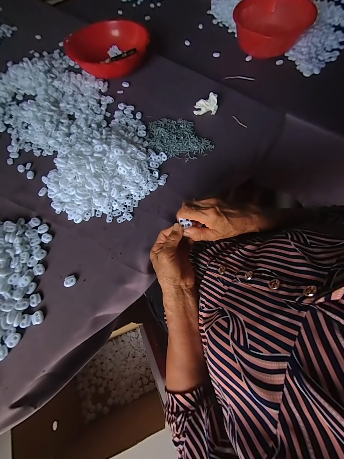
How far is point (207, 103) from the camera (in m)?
0.496
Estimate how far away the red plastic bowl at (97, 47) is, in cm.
58.4
